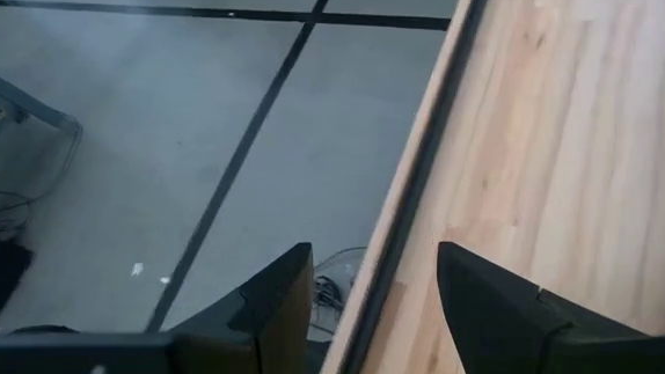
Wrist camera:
Prompt: Straight-line distance, the point at column 87, row 39 to the point at column 102, row 42 in m? Return JSON.
Response: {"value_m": 0.18}

Prompt: What's the 3D distance the point at column 574, row 279 to the point at column 275, row 185 in m? Return JSON.
Response: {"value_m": 1.32}

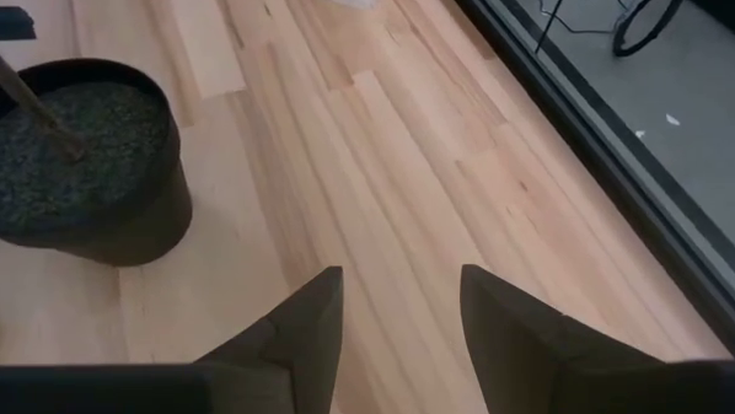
Prompt: Straight-line distance, the point at column 331, row 14 to the point at column 665, row 127 in m? Return JSON.
Response: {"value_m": 1.61}

Prompt: What's the 3D distance the point at column 148, row 167 to the point at column 304, row 119 in m? Return JSON.
Response: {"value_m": 0.16}

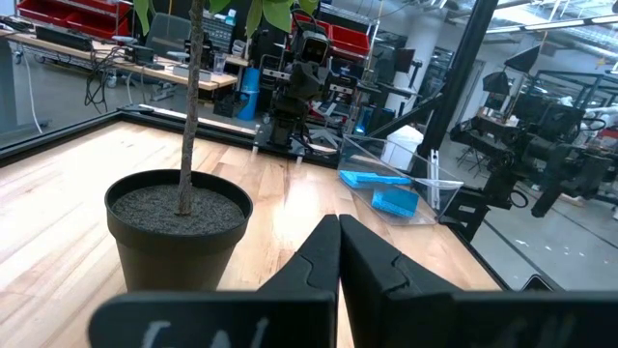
Prompt: Straight-line distance, the point at column 580, row 297 to the point at column 540, row 269 in m? Return JSON.
Response: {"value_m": 3.07}

Prompt: What's the 3D distance the point at column 212, row 144 to the point at column 300, row 159 in m? Return JSON.
Response: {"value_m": 0.21}

